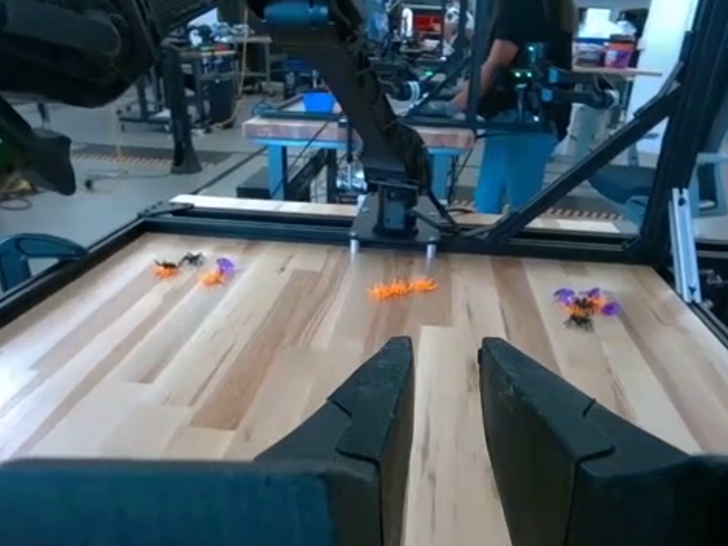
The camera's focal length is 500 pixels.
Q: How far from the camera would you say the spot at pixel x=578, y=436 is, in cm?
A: 6.3 centimetres
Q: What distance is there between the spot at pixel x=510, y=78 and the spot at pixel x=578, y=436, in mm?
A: 1905 millimetres
